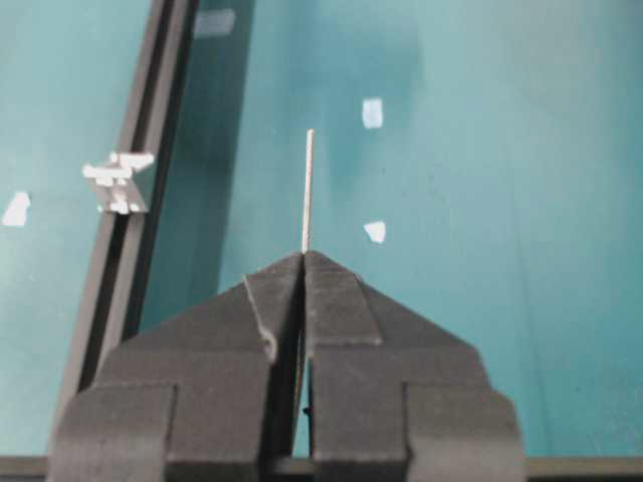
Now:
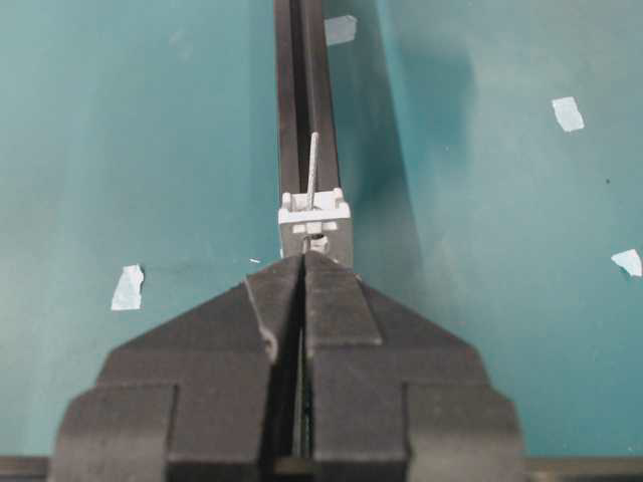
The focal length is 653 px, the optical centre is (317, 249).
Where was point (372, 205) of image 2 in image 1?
[206, 167]
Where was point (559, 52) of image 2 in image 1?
[384, 60]
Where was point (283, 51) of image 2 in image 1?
[148, 44]
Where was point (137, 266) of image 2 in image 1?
[26, 195]
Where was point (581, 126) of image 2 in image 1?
[380, 126]
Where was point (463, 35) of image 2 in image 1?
[314, 38]
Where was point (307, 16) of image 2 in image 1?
[174, 17]
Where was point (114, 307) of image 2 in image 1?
[5, 223]
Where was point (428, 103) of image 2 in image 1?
[270, 92]
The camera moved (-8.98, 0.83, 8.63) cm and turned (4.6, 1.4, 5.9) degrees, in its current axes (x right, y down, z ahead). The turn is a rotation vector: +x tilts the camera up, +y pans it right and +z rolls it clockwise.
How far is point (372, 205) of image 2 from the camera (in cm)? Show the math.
Match in image 1: (206, 167)
Lens distortion: small
Without the rotation = (206, 167) rotated by (-4.6, -1.4, -5.9) degrees = (185, 232)
Shift in x = 185 - 372 = -187 px
Pixels from centre = 185 - 317 = -132 px
Depth = (focal length * move right - pixels from centre * move ahead) / shift = (653 * (-8.98) - (-132) * 8.63) / (-187) = (-5863.94 - (-1139.16)) / (-187) = -4724.78 / (-187) = 25.3 cm
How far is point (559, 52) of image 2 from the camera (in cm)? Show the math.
Match in image 1: (384, 60)
Lens distortion: small
Without the rotation = (384, 60) rotated by (-4.6, -1.4, -5.9) degrees = (350, 111)
Shift in x = 350 - 559 = -209 px
Pixels from centre = 350 - 317 = 33 px
Depth = (focal length * move right - pixels from centre * move ahead) / shift = (653 * (-8.98) - 33 * 8.63) / (-209) = (-5863.94 - 284.79) / (-209) = -6148.73 / (-209) = 29.4 cm
